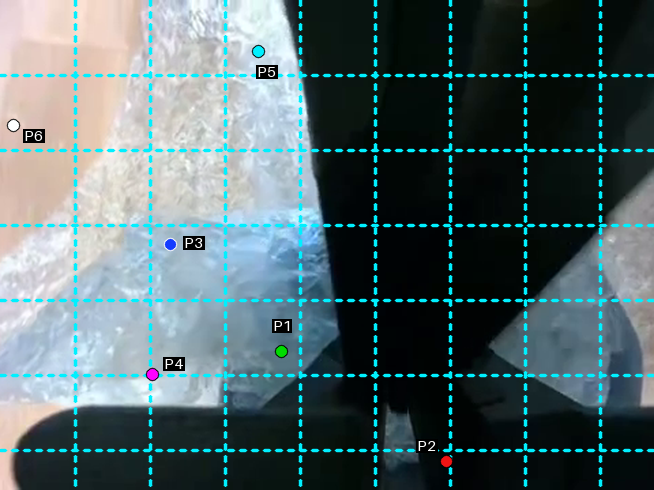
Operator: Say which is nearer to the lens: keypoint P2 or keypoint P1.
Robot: keypoint P2
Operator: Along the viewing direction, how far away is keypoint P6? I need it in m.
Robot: around 0.182 m
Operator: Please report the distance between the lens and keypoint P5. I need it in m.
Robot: around 0.178 m
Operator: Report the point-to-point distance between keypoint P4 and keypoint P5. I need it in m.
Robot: around 0.136 m
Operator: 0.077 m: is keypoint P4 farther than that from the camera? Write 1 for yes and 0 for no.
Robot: 1
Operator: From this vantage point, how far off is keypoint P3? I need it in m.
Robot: around 0.186 m
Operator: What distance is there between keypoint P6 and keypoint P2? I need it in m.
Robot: around 0.198 m
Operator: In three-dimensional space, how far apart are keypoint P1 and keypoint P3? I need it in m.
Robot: around 0.063 m
